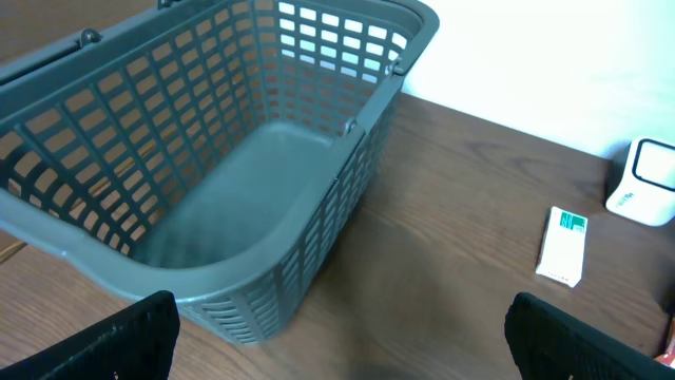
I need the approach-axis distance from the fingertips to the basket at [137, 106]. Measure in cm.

33.7 cm.

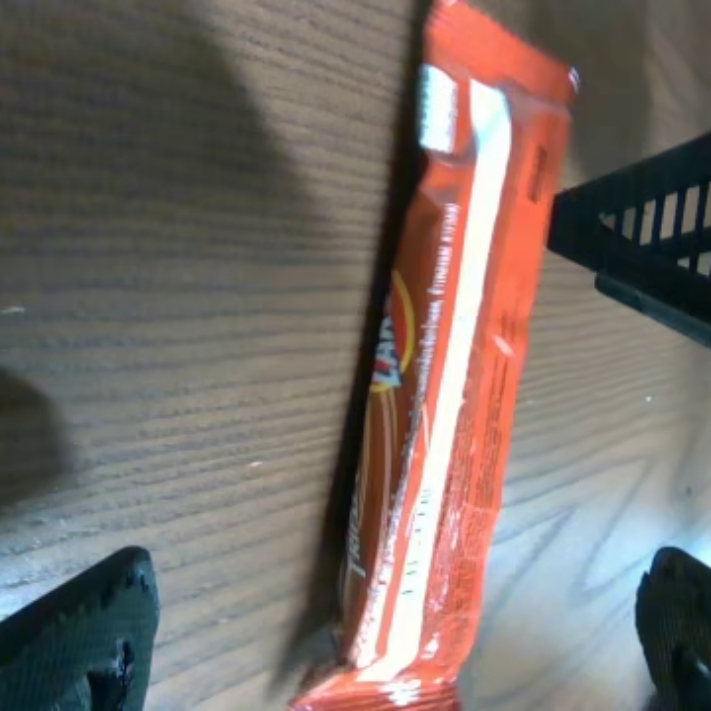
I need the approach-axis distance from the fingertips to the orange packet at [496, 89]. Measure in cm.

9.9 cm.

